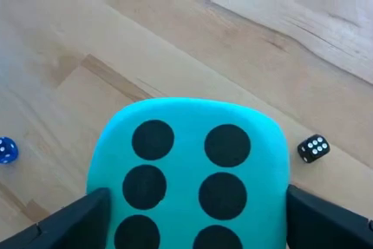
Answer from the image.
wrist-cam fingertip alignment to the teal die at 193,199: 0.004 m left; 0.005 m up
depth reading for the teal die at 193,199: 0.102 m
